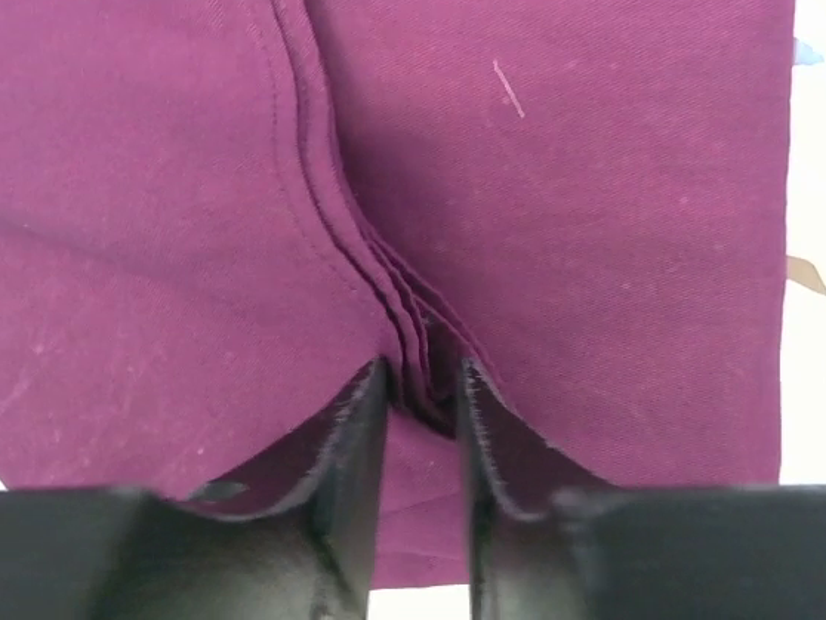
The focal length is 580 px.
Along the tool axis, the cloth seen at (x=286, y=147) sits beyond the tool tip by 3 centimetres.
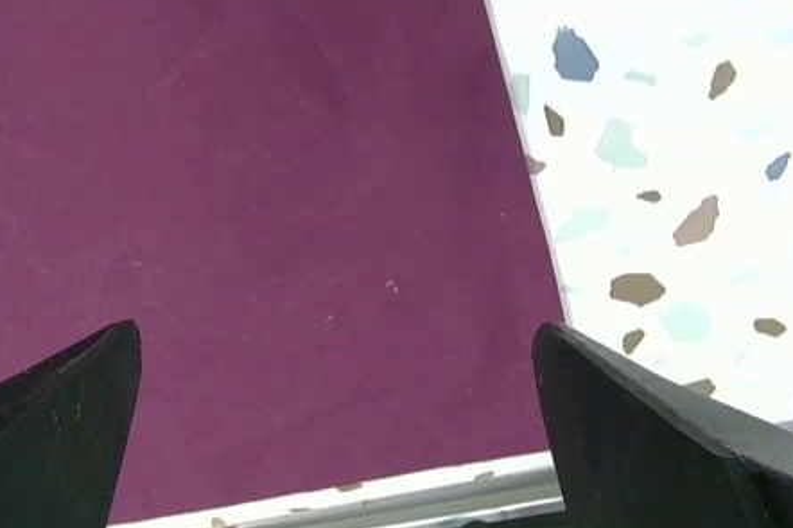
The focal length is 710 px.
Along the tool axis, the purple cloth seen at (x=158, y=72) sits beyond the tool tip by 12 centimetres.
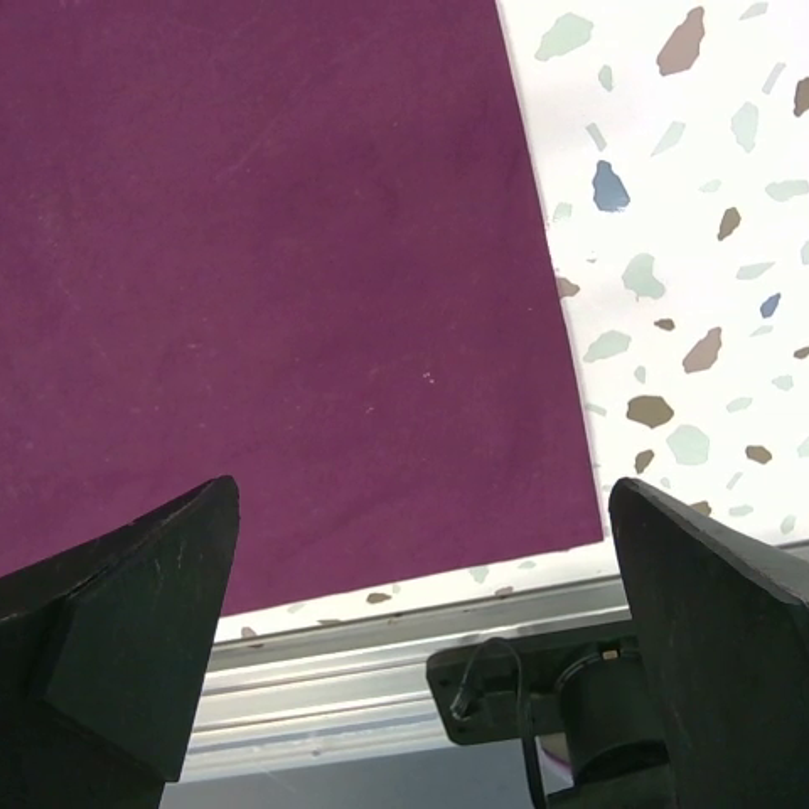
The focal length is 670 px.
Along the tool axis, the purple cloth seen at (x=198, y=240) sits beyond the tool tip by 14 centimetres.
